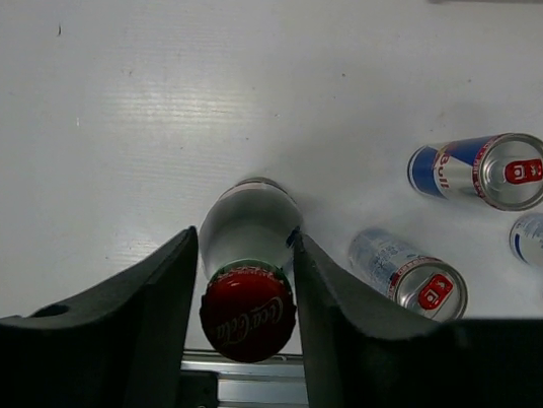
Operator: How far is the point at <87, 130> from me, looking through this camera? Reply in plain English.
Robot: 38.1 cm from the camera.
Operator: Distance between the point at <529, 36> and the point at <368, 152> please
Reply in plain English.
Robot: Looks like 19.2 cm.
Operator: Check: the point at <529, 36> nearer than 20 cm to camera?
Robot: No
